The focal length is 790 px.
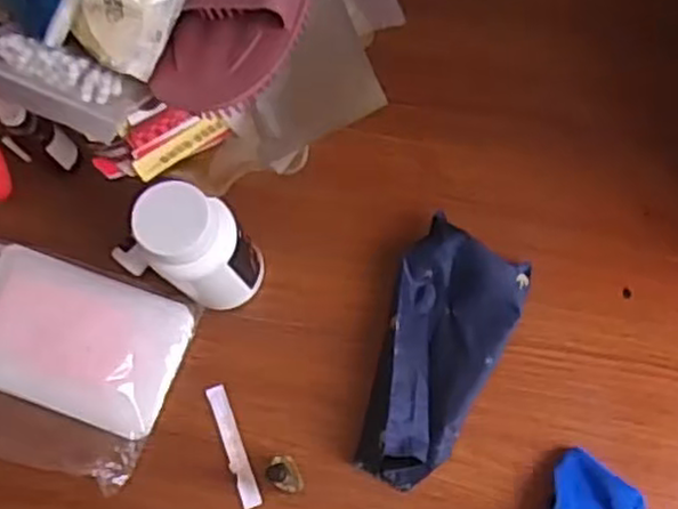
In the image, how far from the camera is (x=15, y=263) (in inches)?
23.75

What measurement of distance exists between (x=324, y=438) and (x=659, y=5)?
1.333ft

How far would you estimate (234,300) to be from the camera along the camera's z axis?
0.583 metres

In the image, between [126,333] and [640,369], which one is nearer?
[640,369]

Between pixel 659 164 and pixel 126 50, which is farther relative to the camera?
pixel 659 164

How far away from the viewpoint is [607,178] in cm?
56.9

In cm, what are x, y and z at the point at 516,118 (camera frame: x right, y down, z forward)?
(13.3, -10.0, 58.9)

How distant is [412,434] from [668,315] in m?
0.203

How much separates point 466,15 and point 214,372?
33.1cm

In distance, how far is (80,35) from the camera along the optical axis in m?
0.416

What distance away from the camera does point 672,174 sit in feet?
1.826

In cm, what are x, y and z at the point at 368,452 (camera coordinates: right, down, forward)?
(2.1, 13.9, 54.0)

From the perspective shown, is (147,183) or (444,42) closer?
(147,183)

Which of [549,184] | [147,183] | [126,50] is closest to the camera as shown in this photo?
[126,50]

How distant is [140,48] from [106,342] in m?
0.245

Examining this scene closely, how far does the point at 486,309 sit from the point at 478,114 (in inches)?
5.90

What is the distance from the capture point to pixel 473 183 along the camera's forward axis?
22.85 inches

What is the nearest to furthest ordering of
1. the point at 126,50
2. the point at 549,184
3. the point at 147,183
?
the point at 126,50 < the point at 147,183 < the point at 549,184

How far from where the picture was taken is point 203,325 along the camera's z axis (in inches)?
23.11

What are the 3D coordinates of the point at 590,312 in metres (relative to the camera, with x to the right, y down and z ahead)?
(0.181, 0.041, 0.547)

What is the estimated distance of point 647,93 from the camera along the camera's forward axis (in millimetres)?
570

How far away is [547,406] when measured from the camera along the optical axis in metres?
0.530

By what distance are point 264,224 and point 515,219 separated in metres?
0.183
